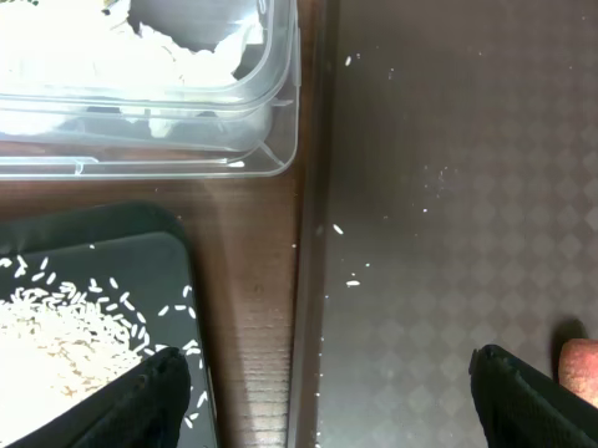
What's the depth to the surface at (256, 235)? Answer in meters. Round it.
Approximately 0.23 m.
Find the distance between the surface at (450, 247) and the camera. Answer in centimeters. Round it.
Approximately 23 cm.
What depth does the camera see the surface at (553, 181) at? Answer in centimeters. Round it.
Approximately 23 cm.
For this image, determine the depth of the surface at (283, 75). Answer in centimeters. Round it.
Approximately 13 cm.
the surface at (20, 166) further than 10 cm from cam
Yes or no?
Yes.
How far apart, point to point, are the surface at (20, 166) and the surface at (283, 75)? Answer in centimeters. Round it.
Approximately 18 cm.
